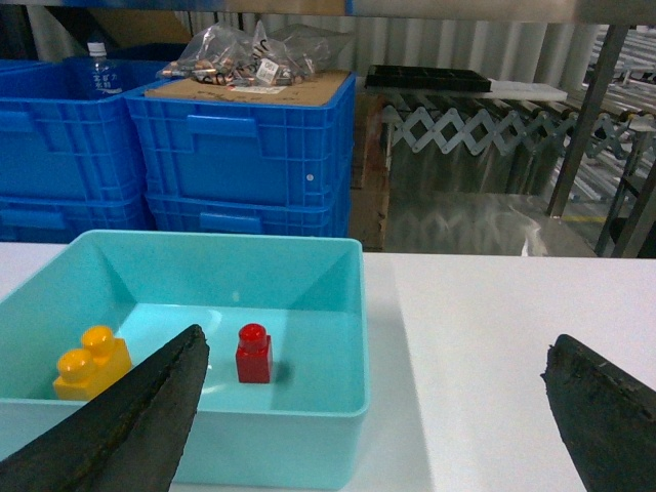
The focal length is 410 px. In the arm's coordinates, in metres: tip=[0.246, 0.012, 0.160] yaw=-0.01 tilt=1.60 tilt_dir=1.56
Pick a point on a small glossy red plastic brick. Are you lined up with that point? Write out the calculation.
Small glossy red plastic brick: pixel (253, 349)
Going straight down, the gripper lands: below the image
Gap right in the image: about -0.084 m
Gap up in the image: about 0.216 m
Image right, in the arm's axes = (cos(yaw), sin(yaw)) = (cos(-0.01), sin(-0.01)) = (1.000, -0.010)
Image up, in the arm's axes = (-sin(yaw), cos(yaw)) = (0.010, 1.000)
Move = gap right * image right + gap up * image up = -0.084 * (1.000, -0.010) + 0.216 * (0.010, 1.000) = (-0.082, 0.217) m
Goal = tip + move = (0.246, 0.012) + (-0.082, 0.217) = (0.164, 0.229) m
Length of the move = sqrt((-0.082)^2 + 0.217^2) = 0.232 m
Lined up (within 0.02 m)? 0.232 >= 0.02, so no
